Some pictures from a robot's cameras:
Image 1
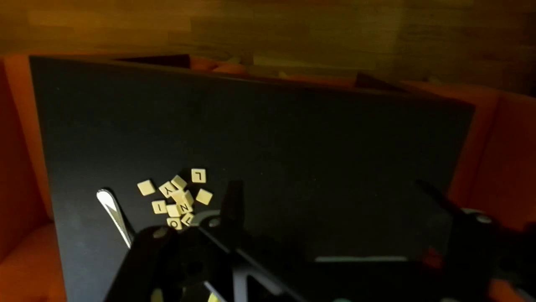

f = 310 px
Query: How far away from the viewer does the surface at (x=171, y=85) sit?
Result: 14.9 in
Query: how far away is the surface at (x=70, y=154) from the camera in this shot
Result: 16.6 in
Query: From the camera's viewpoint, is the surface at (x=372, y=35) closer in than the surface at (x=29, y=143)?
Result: no
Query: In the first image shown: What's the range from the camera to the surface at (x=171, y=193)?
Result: 16.7 in
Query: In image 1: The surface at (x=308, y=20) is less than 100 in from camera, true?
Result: yes
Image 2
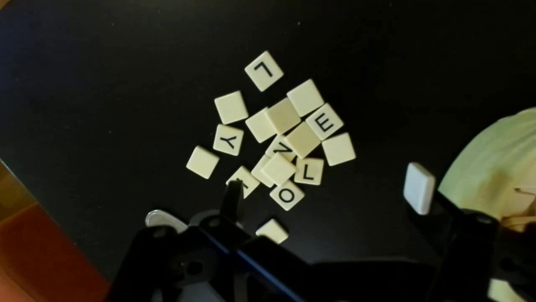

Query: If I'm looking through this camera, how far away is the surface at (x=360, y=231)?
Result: 8.9 in
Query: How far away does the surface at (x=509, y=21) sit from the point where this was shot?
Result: 6.9 in
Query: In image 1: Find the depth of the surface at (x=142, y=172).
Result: 16.7 in
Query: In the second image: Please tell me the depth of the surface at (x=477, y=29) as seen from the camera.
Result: 7.1 in
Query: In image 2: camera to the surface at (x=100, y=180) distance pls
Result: 9.5 in
